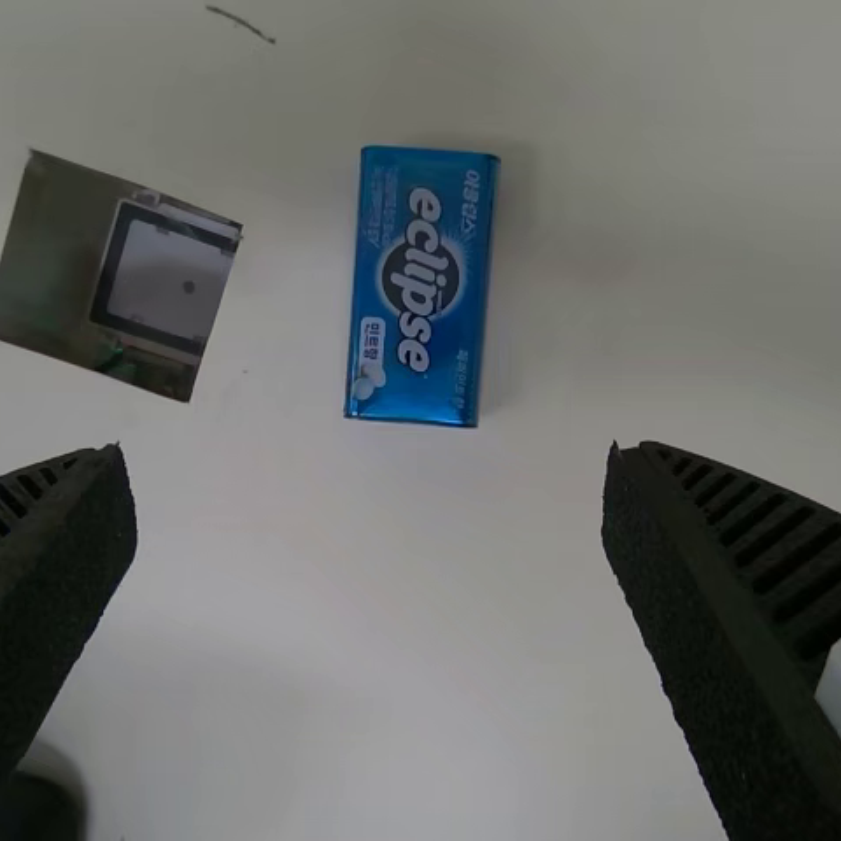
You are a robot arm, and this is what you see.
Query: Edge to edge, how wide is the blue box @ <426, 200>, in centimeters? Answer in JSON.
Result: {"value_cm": 3.7}
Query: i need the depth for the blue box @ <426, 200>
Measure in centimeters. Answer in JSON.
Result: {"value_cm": 18.9}
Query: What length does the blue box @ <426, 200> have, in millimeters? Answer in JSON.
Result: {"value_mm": 74}
